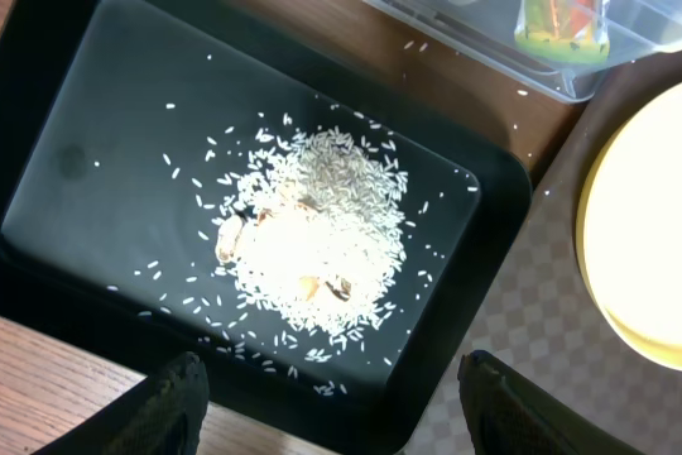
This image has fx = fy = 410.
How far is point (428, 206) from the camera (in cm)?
25.2
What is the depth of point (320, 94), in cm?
23.8
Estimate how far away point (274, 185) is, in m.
0.241
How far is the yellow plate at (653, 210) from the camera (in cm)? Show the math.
True span ≈ 17.0 cm
Edges: (653, 100), (653, 360)
Apparent span = 360 - 100 = 260 px
Depth = focal length * true span / apparent span = 410 * 17.0 / 260 = 26.8 cm
